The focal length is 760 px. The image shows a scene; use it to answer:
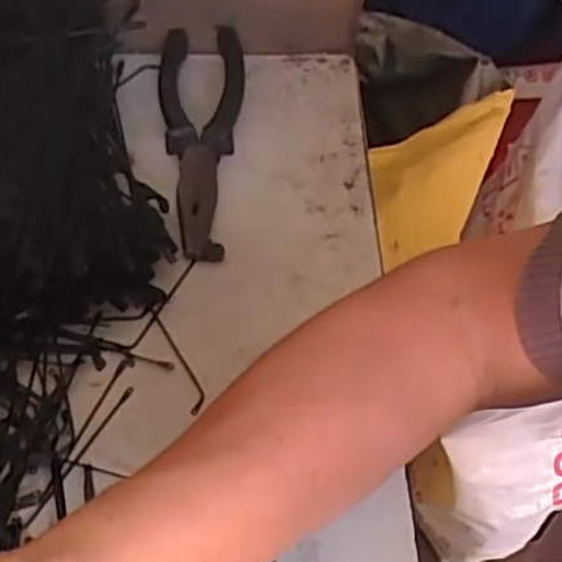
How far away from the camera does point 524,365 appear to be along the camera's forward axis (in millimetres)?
289

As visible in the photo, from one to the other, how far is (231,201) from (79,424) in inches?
6.23

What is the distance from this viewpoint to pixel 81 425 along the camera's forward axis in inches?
13.46

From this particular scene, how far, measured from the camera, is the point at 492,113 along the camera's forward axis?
0.689 m

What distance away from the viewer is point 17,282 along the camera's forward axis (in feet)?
1.188

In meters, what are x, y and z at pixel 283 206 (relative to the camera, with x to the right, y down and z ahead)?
(0.001, -0.042, 0.442)

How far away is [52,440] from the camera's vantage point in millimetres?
330

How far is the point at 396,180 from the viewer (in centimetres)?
62.2

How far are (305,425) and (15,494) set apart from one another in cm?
14.4

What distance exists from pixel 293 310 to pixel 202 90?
17.0 centimetres

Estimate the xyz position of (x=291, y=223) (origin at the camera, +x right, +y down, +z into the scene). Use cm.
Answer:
(0.5, -3.1, 43.2)

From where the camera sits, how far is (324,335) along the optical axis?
0.295 metres

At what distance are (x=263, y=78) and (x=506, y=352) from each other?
29.7cm

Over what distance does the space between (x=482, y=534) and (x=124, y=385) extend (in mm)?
708

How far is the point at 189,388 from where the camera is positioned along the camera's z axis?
14.10 inches

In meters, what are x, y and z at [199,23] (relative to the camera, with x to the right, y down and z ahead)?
(-0.055, -0.168, 0.517)

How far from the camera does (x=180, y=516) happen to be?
0.765 ft
